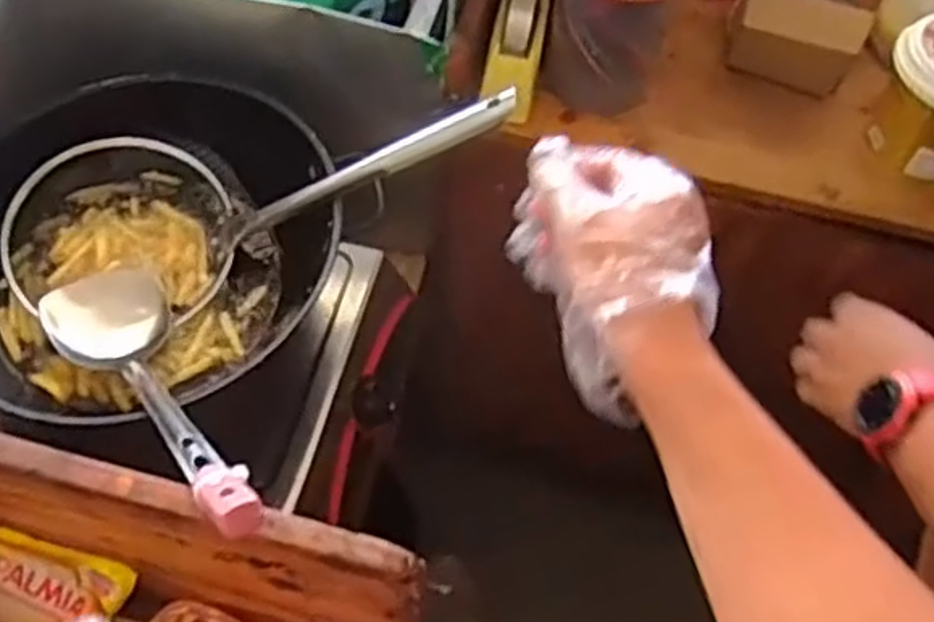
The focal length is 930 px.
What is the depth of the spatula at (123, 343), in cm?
63.4
